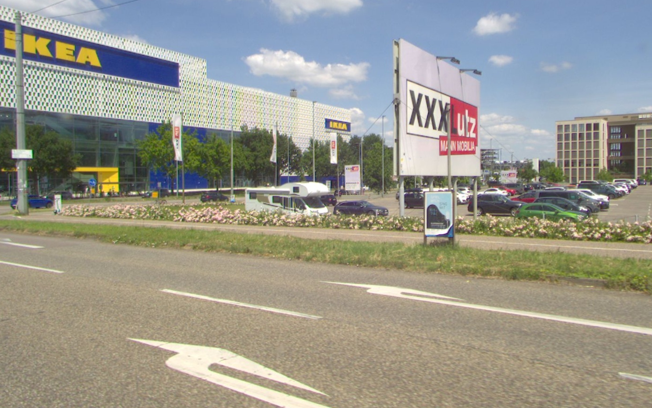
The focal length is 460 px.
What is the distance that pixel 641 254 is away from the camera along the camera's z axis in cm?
886

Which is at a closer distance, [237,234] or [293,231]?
[237,234]

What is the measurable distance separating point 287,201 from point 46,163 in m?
54.8

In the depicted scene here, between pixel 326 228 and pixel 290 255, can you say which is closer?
pixel 290 255

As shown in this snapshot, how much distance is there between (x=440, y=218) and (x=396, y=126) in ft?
20.7

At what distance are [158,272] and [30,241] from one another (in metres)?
8.10

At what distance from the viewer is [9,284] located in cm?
766

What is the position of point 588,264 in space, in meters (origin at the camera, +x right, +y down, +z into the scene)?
(4.34, 0.96, 7.42)

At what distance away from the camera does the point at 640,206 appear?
1752 inches

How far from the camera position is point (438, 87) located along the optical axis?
660 inches

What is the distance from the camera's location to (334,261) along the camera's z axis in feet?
30.9

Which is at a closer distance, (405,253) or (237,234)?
(405,253)

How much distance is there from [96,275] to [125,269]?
70 cm

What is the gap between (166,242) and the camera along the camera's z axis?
12862 millimetres

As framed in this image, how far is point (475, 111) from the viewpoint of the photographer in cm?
2024

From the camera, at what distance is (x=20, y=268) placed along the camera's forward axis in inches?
365

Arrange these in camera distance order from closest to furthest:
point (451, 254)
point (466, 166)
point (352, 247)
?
1. point (451, 254)
2. point (352, 247)
3. point (466, 166)

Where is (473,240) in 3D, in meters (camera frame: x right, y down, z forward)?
(3.79, 0.88, 11.60)

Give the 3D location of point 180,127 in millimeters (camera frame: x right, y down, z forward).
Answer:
(-16601, -8472, 53590)

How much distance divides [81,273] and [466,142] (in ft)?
50.5

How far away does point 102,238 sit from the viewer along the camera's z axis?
14548mm

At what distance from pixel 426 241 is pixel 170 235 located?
23.4 ft

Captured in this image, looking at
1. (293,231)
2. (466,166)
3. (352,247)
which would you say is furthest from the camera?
(466,166)
